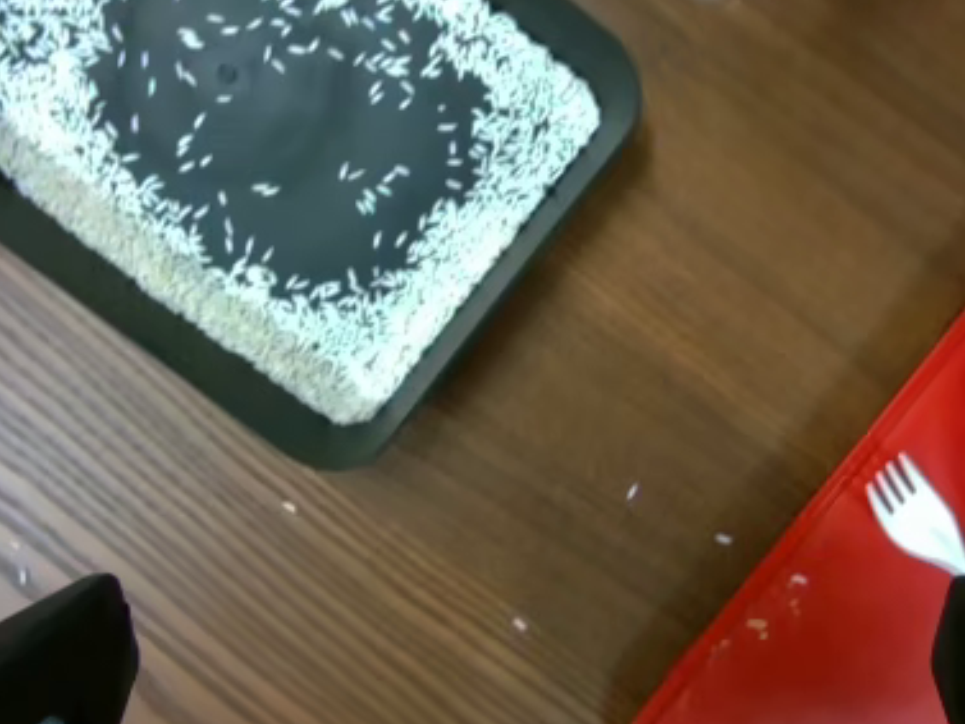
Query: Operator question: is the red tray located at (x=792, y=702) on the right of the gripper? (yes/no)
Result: yes
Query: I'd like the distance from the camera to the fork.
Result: 34.6 centimeters
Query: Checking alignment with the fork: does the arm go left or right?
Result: right
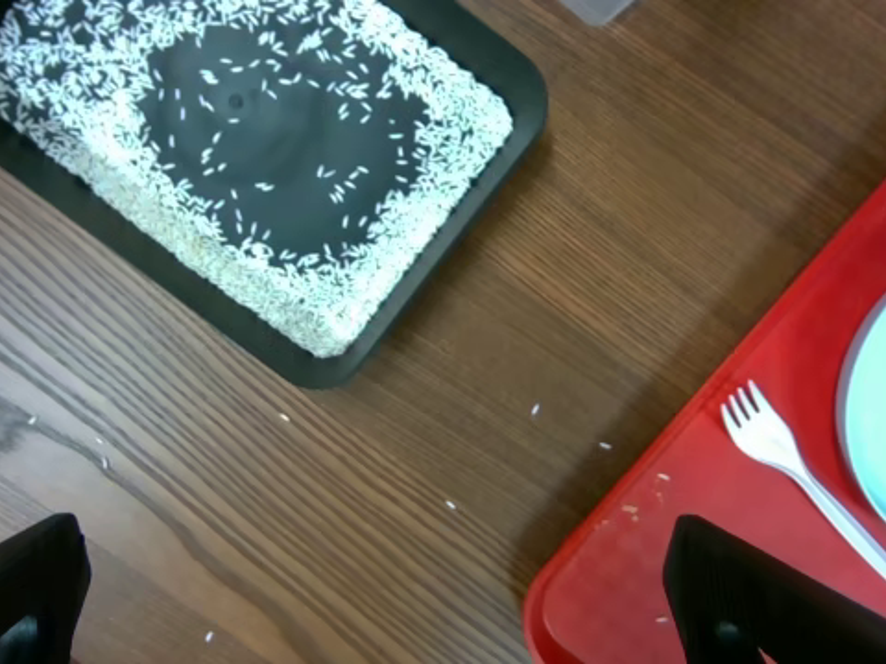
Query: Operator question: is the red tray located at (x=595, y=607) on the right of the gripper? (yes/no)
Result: yes
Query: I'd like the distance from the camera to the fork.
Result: 32.1 centimeters
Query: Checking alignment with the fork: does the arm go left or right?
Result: right
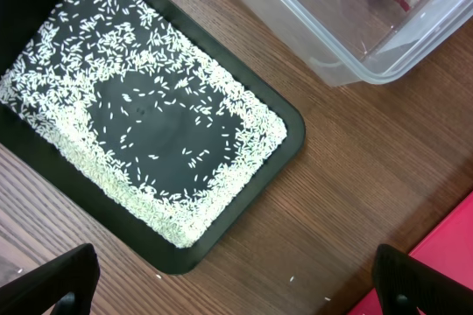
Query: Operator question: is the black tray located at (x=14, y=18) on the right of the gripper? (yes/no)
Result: no
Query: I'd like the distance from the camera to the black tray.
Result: 25.5 centimeters
